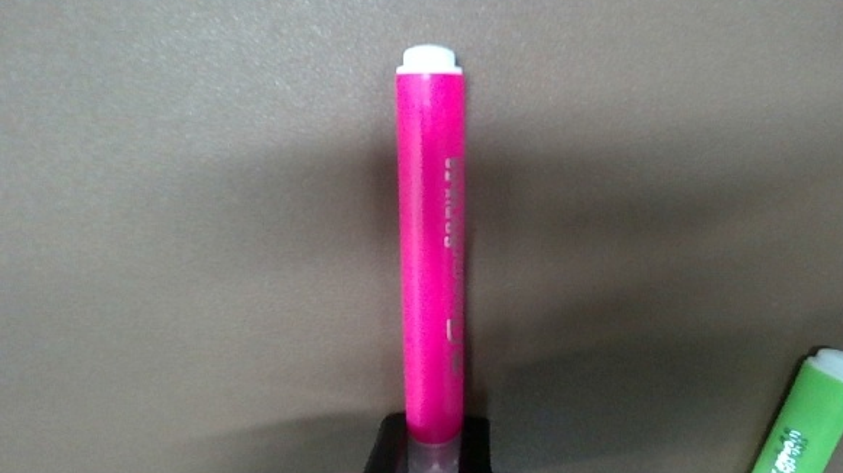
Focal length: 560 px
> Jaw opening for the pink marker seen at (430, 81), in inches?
0.6 in
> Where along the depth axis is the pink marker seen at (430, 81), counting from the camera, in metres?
0.120 m
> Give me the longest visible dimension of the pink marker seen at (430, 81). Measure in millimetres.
96 mm
